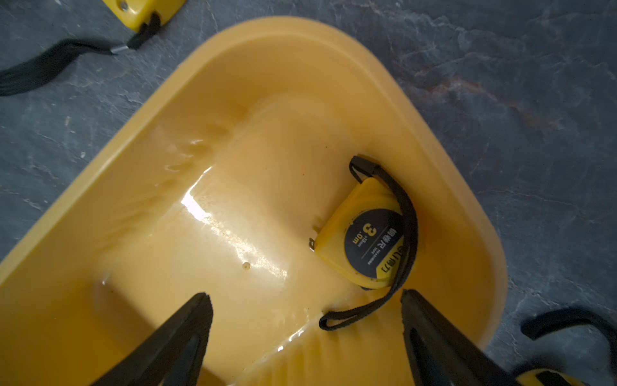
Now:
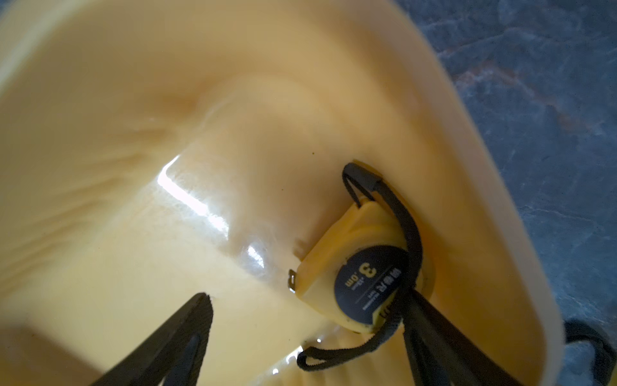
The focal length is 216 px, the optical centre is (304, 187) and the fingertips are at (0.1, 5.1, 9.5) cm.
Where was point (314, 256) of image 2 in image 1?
[328, 224]
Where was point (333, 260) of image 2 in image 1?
[342, 222]
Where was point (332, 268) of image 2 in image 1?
[341, 227]
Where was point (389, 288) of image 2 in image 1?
[388, 245]
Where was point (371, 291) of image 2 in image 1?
[374, 248]
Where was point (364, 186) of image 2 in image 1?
[366, 170]
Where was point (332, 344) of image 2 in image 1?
[349, 308]
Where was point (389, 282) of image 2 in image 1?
[388, 240]
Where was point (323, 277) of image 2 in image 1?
[335, 235]
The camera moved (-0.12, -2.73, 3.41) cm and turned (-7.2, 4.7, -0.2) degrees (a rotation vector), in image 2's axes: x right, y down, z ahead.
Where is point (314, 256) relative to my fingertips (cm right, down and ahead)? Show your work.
In image 1: (328, 224)
Lens distortion: small
Corrected for the turn = (328, 224) rotated by (7.2, -4.7, 0.2) degrees = (310, 196)
Shift in y = 196 - 256 = -60 px
Pixels from centre = 196 - 187 = 9 px
Depth = (focal length * move down - pixels from centre * move ahead) / shift = (216 * (-2.73) - 9 * 3.41) / (-60) = (-589.68 - 30.69) / (-60) = -620.37 / (-60) = 10.3 cm
Right of the camera ≈ 0.5 cm
Down from the camera ≈ 3.1 cm
From the fingertips = (right, down, depth) - fingertips = (0.5, 3.1, 10.3) - (0.1, 5.1, 9.5) = (0.4, -2.0, 0.8) cm
Between the fingers? no
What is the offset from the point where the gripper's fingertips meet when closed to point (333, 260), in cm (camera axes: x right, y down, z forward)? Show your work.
In image 1: (342, 222)
Lens distortion: small
Corrected for the turn = (342, 222) rotated by (7.2, -4.7, 0.2) degrees = (324, 194)
Shift in y = 194 - 260 = -66 px
Pixels from centre = 194 - 187 = 7 px
Depth = (focal length * move down - pixels from centre * move ahead) / shift = (216 * (-2.73) - 7 * 3.41) / (-66) = (-589.68 - 23.87) / (-66) = -613.55 / (-66) = 9.3 cm
Right of the camera ≈ 1.3 cm
Down from the camera ≈ 2.9 cm
From the fingertips = (right, down, depth) - fingertips = (1.3, 2.9, 9.3) - (0.1, 5.1, 9.5) = (1.2, -2.2, -0.2) cm
Between the fingers? no
